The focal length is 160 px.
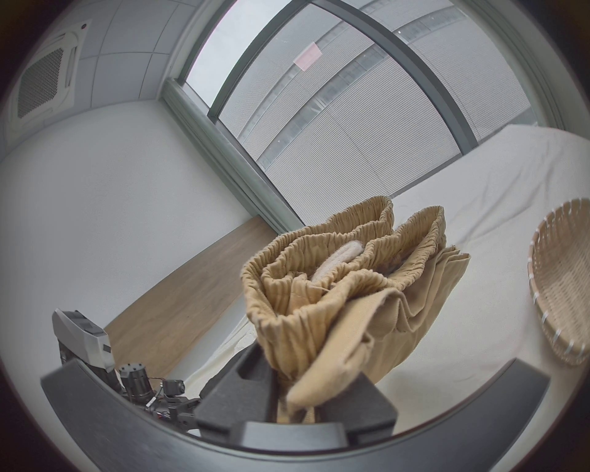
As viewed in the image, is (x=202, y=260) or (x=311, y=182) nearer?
(x=202, y=260)

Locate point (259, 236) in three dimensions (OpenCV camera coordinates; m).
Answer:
(-0.294, 0.002, 1.334)

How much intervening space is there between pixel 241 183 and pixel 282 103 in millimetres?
739

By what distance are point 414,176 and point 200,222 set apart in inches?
61.54

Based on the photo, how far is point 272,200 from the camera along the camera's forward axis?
1.29m

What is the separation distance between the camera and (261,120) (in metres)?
1.16

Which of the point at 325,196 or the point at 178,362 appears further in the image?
the point at 325,196

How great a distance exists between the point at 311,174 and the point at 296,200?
0.27 meters

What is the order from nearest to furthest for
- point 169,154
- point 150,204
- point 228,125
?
1. point 150,204
2. point 169,154
3. point 228,125

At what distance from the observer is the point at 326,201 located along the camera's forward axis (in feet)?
4.11

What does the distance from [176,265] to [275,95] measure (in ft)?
4.69

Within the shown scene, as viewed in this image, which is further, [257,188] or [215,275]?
[257,188]

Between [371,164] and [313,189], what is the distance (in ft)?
1.58

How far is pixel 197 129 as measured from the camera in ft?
3.90

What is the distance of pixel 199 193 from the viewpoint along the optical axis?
1.20 metres

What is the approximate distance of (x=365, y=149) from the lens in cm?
94.2

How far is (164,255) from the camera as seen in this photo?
836mm

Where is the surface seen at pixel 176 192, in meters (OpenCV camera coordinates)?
(-0.930, -0.349, 1.058)

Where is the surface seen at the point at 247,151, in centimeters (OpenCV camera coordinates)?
(-44.4, -80.3, 136.4)

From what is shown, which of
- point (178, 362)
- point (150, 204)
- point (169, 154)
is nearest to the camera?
point (178, 362)

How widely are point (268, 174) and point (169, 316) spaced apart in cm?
130.7

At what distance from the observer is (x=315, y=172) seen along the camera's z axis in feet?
3.89

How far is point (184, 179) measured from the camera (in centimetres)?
114.4
